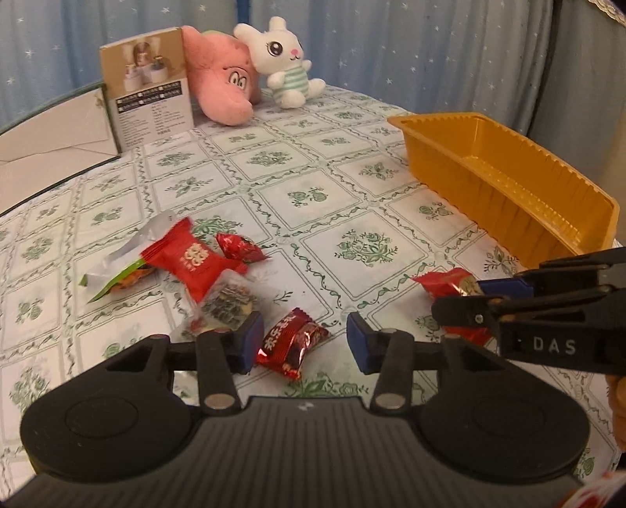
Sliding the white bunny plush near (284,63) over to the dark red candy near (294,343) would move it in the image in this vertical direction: down.
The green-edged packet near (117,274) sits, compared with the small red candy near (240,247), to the left in the photo.
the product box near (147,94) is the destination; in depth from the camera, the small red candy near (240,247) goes farther
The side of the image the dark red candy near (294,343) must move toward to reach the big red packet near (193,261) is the left.
